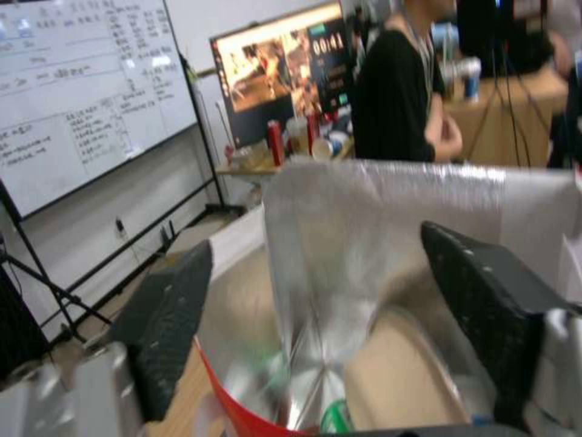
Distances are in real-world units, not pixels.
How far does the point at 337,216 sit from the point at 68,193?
7.122ft

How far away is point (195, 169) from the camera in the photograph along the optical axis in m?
3.04

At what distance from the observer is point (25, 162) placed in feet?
5.73

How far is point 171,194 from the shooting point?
2.82 metres

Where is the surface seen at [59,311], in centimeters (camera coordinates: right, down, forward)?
(-162.4, 47.1, 205.6)

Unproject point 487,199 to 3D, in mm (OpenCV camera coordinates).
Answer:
(189, -16, 281)

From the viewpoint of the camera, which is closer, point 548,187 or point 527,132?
point 548,187

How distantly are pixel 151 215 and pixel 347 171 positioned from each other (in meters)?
2.65

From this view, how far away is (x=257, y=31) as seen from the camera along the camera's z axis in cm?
124.7

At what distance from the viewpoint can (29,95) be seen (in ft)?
5.74

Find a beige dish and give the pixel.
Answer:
(394, 377)

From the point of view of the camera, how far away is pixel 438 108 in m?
1.20

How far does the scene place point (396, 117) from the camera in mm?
996

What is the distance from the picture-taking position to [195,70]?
2750mm

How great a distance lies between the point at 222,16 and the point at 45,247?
2.17 meters

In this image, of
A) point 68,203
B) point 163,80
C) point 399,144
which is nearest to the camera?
point 399,144

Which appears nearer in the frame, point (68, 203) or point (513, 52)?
point (513, 52)

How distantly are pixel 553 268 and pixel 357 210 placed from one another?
0.627ft
